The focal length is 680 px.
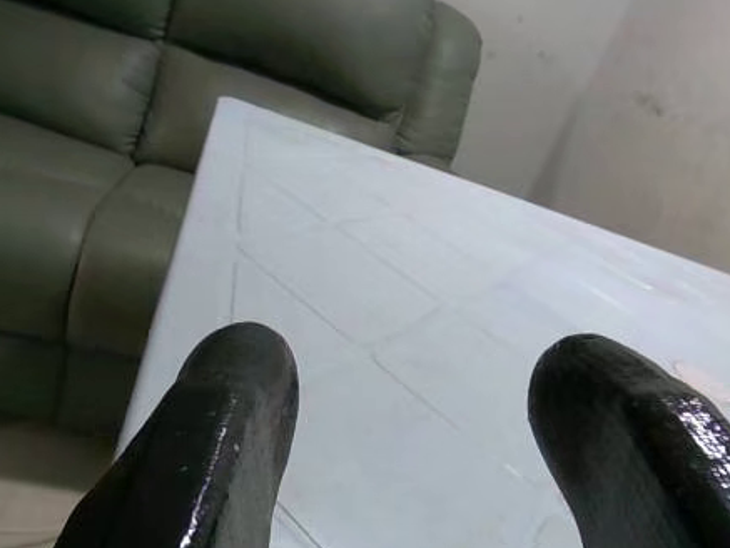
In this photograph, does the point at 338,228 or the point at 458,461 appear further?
the point at 338,228

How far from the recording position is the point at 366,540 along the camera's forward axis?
0.718 feet

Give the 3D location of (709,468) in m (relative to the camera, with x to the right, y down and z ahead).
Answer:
(0.033, 0.019, 0.065)

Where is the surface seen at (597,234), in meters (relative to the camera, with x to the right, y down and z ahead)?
(0.269, -0.044, 0.789)

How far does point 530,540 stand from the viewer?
24.9 centimetres

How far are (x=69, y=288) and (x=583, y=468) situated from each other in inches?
35.85

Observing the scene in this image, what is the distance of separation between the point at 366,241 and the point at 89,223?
57.5 cm

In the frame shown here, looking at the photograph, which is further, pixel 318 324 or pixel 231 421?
pixel 318 324

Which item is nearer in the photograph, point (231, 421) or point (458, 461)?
point (231, 421)

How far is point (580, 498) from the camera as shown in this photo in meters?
0.088

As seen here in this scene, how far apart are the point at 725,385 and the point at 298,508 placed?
407 millimetres

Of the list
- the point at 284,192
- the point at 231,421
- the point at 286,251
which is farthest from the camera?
the point at 284,192

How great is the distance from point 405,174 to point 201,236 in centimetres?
35.5

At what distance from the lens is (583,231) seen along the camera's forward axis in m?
0.785

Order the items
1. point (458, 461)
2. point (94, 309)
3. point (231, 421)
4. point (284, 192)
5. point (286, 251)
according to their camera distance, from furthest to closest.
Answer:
1. point (94, 309)
2. point (284, 192)
3. point (286, 251)
4. point (458, 461)
5. point (231, 421)

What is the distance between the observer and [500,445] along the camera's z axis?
11.98 inches

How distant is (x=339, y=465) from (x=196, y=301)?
0.378 ft

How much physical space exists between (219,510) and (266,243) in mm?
359

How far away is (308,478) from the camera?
0.770 feet

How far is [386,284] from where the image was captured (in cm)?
42.7

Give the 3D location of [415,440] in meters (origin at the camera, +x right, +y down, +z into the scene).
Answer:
(0.021, 0.070, 0.282)

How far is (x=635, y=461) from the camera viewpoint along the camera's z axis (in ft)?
0.238

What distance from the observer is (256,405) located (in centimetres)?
7.7
